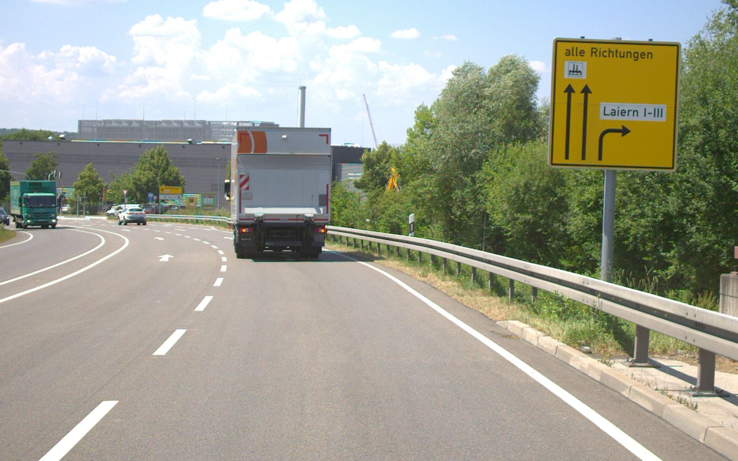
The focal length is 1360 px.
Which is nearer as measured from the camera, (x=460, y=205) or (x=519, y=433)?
(x=519, y=433)

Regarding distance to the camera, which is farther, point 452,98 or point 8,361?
point 452,98

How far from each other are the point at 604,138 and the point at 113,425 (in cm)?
1323

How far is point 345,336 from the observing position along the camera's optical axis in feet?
51.4

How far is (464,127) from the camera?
67776 millimetres

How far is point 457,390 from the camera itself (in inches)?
441

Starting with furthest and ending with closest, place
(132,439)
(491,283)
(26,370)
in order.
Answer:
(491,283) → (26,370) → (132,439)

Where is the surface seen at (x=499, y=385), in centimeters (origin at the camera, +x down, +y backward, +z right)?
(132, -1167, 112)

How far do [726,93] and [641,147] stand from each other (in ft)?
49.7

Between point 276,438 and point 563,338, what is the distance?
20.1ft

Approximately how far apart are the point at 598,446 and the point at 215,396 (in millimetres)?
3403

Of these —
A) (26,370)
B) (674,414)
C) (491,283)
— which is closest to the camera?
(674,414)

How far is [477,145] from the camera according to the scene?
6874 cm

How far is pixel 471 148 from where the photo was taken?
68415mm

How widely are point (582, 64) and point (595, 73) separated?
0.25 metres

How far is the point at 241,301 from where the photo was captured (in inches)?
838

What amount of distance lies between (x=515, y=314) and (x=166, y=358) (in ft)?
22.3

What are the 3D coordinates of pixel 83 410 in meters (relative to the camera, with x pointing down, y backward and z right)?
(1.32, -9.99, -2.11)

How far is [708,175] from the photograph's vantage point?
34.4 meters

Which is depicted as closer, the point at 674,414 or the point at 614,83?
the point at 674,414

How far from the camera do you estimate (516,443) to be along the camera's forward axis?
345 inches

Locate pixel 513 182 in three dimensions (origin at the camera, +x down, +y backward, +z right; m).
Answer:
(-2.08, -59.33, 6.30)

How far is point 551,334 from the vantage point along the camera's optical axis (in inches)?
593
